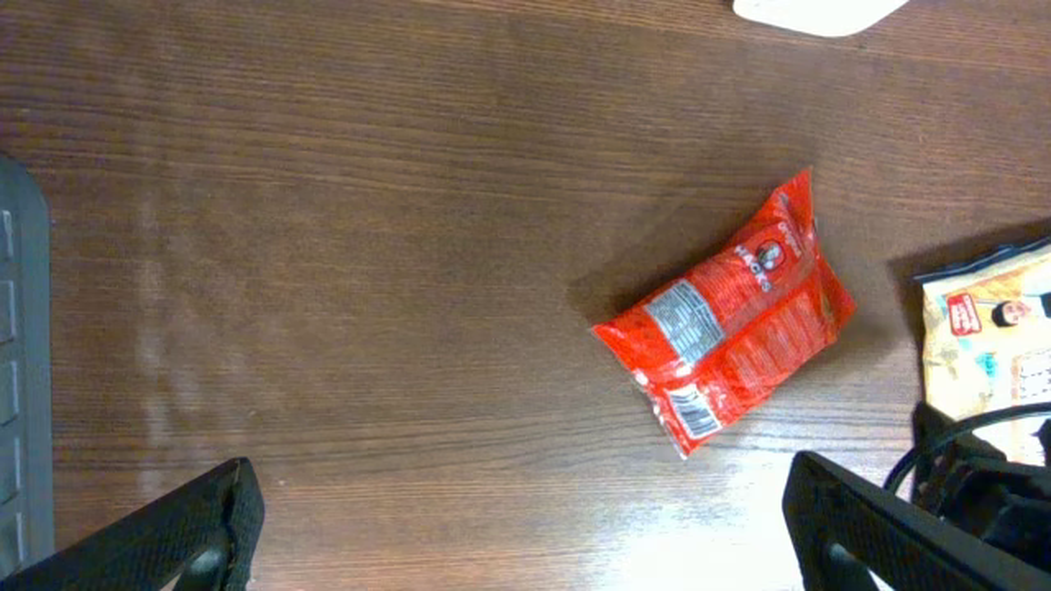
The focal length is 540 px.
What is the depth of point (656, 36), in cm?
32.3
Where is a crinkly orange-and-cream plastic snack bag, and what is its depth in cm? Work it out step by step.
Location: (725, 330)
Edges: (706, 260), (791, 373)
Size in the image = sqrt((791 - 706)**2 + (373 - 260)**2) = 141 px
Actual size ~ 8.9 cm
Depth = focal length * actual size / size in the image = 540 * 8.9 / 141 = 34.1 cm
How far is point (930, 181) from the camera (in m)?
0.37
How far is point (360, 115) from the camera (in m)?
0.30
